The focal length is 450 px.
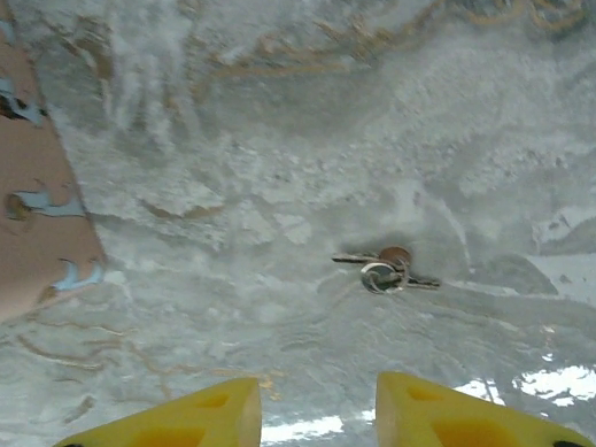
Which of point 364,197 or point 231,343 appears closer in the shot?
point 364,197

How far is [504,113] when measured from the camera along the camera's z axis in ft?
0.520

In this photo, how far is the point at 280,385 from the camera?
0.635 ft

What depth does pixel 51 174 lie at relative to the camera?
0.201 m

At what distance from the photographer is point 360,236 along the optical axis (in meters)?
0.178

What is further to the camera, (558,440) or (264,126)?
(264,126)

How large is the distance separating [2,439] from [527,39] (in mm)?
313

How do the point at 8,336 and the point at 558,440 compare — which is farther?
the point at 8,336

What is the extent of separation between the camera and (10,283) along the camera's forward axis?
0.545ft

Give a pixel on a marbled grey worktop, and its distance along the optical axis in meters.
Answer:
(404, 89), 0.168 meters

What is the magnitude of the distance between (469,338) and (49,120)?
208 millimetres

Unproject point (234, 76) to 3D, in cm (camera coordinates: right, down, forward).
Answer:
(-2.6, -6.1, 18.6)

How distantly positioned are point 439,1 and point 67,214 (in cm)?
17.6

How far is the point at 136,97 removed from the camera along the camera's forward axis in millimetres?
200

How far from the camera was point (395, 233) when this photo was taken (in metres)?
0.174

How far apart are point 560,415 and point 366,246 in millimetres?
96

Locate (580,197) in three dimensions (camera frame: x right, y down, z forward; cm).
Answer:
(10.0, -0.9, 15.4)

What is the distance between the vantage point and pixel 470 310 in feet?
0.552
